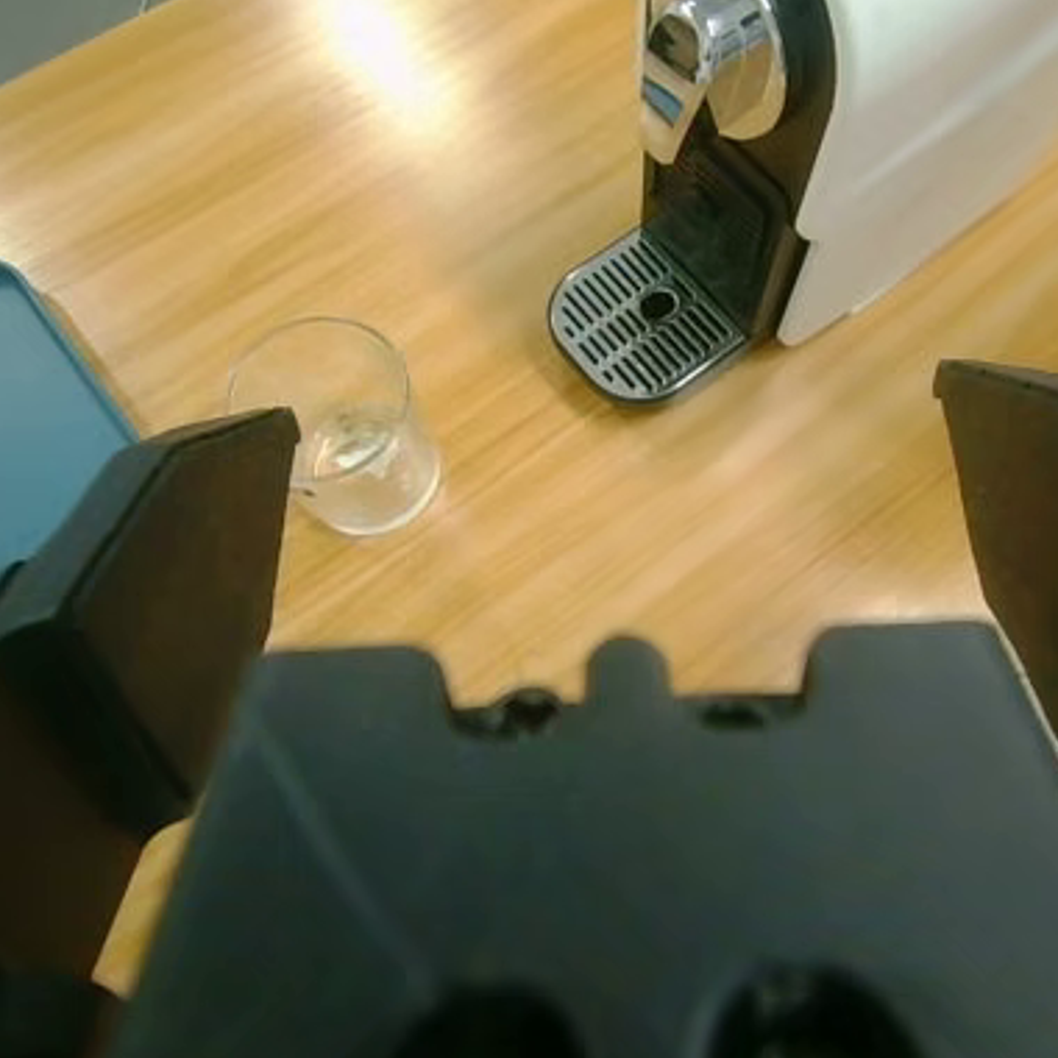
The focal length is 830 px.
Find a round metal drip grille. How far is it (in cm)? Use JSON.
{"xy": [630, 318], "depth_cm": 40.5}
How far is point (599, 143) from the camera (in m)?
0.474
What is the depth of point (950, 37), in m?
0.269
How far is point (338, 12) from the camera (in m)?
0.507
